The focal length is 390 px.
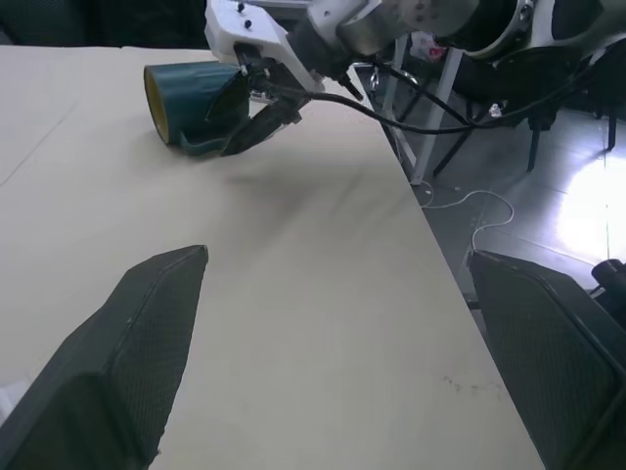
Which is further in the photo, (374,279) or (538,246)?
(538,246)

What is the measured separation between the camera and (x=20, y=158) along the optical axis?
425mm

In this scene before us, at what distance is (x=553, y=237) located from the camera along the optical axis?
140.2cm

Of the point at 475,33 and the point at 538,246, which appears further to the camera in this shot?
the point at 538,246

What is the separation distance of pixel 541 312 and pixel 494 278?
0.066 feet

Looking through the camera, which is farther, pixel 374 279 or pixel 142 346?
pixel 374 279

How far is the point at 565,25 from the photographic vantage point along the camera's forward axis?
29.8cm

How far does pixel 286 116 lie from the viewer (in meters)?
0.371

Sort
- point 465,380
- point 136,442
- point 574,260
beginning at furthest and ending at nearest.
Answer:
1. point 574,260
2. point 465,380
3. point 136,442

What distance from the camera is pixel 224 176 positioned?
0.412 m

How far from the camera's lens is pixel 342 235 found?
0.351 metres

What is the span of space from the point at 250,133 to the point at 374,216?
0.494ft

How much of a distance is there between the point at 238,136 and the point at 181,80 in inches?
3.40

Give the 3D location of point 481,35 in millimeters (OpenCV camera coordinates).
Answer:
(143, -170, 322)

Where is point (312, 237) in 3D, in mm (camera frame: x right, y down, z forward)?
(0, 1, 346)

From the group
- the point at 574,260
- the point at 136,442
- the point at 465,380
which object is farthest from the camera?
the point at 574,260

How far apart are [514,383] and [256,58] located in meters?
0.313

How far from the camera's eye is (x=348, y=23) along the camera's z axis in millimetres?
318

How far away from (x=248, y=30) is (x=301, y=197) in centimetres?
15.6

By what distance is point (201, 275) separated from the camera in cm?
10.0

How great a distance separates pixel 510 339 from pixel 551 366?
0.041 ft

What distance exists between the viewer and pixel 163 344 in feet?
0.240

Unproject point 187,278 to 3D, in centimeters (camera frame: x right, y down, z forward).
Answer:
(-2.9, 1.0, 8.7)
